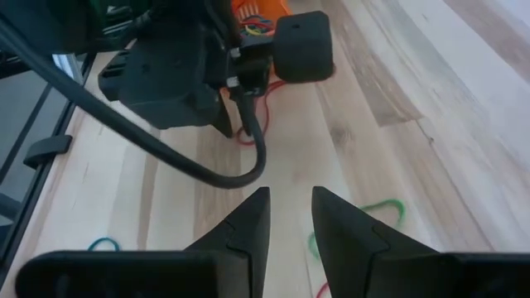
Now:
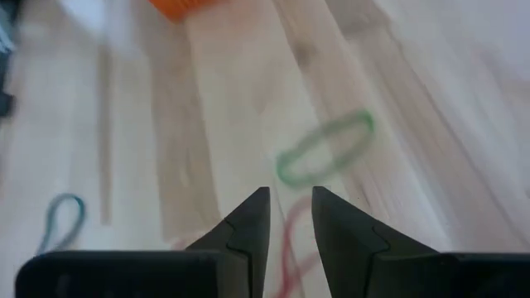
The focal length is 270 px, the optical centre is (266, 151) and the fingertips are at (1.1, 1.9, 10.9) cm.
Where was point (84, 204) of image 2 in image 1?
[119, 247]
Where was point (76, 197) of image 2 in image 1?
[113, 241]
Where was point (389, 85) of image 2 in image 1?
[420, 174]
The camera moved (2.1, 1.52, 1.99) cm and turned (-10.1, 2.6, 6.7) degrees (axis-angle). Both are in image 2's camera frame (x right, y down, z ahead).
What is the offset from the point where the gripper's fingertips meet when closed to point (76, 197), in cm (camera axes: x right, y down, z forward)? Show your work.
Same point in image 1: (113, 241)
Lens distortion: small
With the camera's turn undone = (113, 241) rotated by (10.1, -2.6, -6.7) degrees = (113, 210)
Disparity in x = 113 - 76 = 37 px
Pixels from centre = 113 - 266 = -153 px
Depth = (focal length · move right - pixels from centre · move ahead) / disparity = (270 · 2.1 - (-153) · 1.99) / 37 = (567 - (-304.47)) / 37 = 871.47 / 37 = 23.6 cm
Right of the camera ≈ -16.9 cm
Down from the camera ≈ 4.1 cm
From the fingertips = (right, down, depth) - fingertips = (-16.9, 4.1, 23.6) - (1.1, 1.9, 10.9) = (-18.0, 2.2, 12.7) cm
Between the fingers? no
